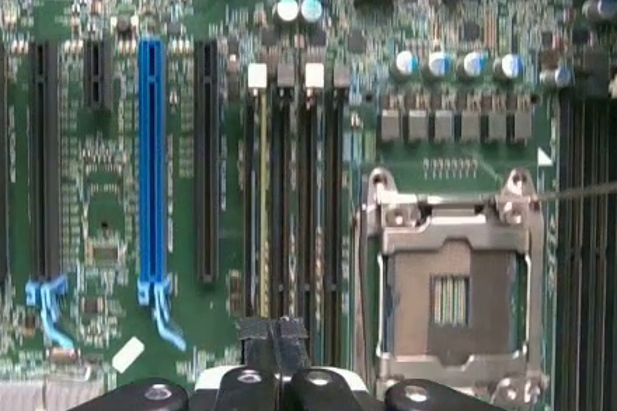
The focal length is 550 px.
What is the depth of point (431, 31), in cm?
21.7
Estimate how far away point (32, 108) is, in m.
0.209
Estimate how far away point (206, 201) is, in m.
0.212
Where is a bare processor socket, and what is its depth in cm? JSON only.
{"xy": [453, 286], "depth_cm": 21.7}
